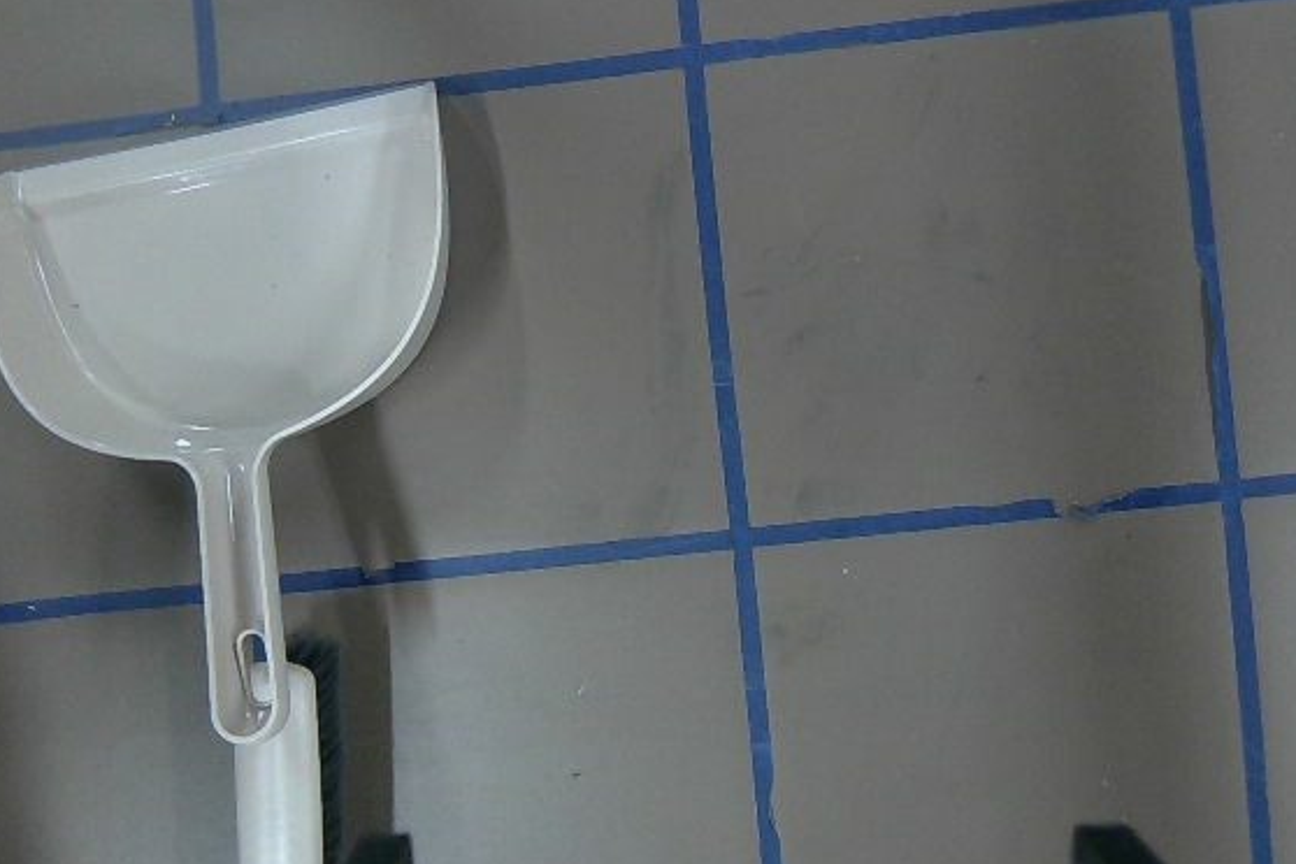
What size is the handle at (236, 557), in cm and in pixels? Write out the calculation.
Physical size ≈ 12.4 cm
Endpoints: (226, 453), (254, 742)
Apparent size = √((254 - 226)² + (742 - 453)²) = 290 px
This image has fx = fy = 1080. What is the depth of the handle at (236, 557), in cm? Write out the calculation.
Depth = focal length × physical size / apparent size = 1080 × 12.4 / 290 = 46.2 cm
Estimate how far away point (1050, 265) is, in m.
0.524
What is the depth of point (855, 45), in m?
0.527
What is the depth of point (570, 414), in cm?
53.6
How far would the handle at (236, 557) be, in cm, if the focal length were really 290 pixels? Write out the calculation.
Depth = focal length × physical size / apparent size = 290 × 12.4 / 290 = 12.4 cm
